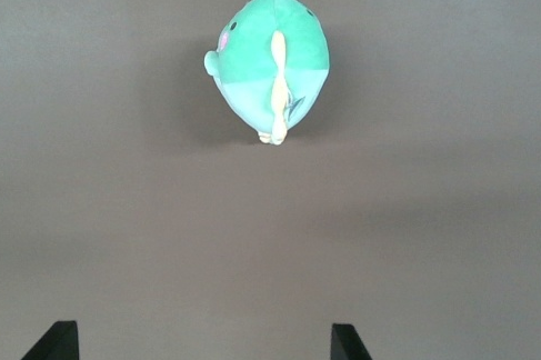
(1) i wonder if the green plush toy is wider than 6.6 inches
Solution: nope
